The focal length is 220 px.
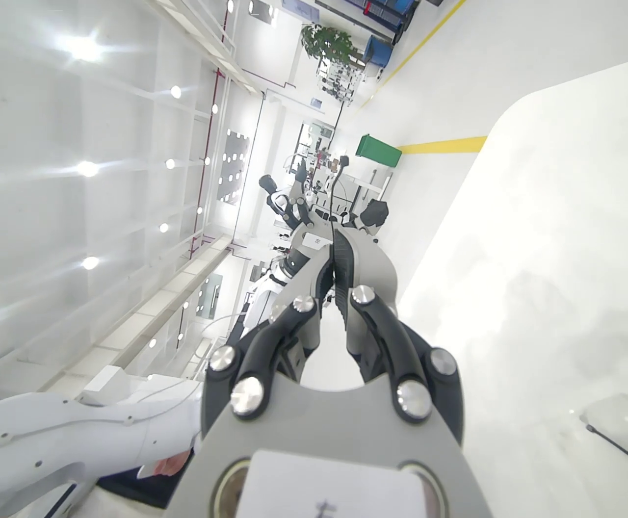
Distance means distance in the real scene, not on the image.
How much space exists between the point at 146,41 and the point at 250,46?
275.6cm

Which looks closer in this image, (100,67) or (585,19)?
(585,19)

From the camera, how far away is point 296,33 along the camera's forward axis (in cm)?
573.8

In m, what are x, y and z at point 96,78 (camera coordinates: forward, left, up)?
(3.583, 3.900, 2.707)

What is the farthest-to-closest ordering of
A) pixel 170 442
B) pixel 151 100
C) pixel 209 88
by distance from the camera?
pixel 209 88 > pixel 151 100 > pixel 170 442

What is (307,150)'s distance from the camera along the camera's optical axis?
6.867 m

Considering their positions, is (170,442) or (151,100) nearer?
(170,442)

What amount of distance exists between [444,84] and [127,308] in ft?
25.349

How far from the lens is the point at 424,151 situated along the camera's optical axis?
1.989 meters

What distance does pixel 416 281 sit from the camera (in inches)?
18.44

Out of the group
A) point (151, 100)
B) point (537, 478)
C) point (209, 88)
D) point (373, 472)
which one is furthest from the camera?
point (209, 88)

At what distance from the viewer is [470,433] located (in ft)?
0.890

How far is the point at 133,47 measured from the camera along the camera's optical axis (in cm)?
400.3

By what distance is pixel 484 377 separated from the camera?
0.276 metres

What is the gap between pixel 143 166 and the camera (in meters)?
4.822

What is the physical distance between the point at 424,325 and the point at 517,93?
1.507 m

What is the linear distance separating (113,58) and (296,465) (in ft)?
20.269

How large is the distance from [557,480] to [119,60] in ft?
20.955

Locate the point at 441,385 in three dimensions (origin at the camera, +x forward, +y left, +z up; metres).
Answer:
(0.062, -0.031, -0.041)

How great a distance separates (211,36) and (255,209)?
4.400m

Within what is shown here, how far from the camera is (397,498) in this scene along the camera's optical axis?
0.041 m

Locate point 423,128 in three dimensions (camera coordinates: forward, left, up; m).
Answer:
(2.163, -0.897, 1.133)

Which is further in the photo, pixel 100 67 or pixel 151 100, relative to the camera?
pixel 151 100
